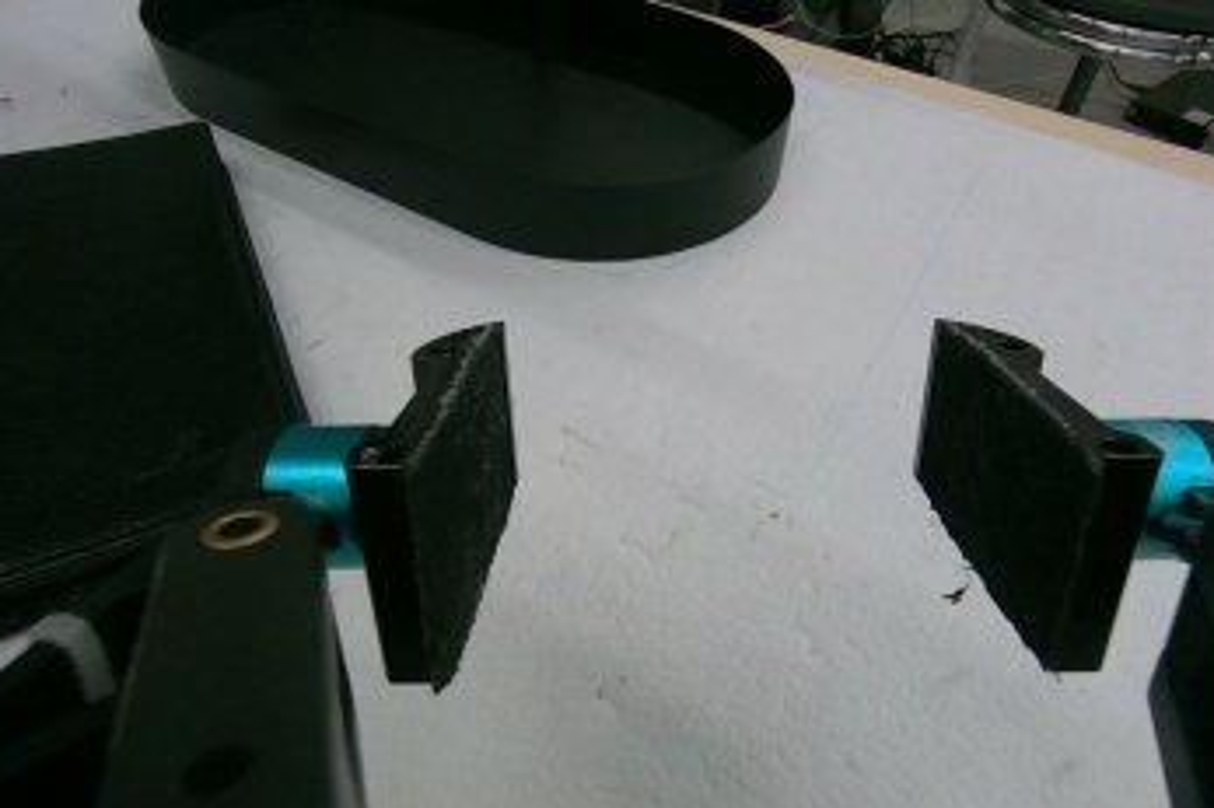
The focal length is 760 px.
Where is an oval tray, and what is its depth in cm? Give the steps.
Location: (568, 124)
Edges: (225, 129), (785, 129)
Apparent size = 785 - 225 = 560 px
Physical size ~ 22.7 cm
Distance from the camera = focal length * physical size / apparent size = 760 * 22.7 / 560 = 30.8 cm
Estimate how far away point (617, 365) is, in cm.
22.9
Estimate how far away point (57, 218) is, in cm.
23.4
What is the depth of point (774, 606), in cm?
17.8
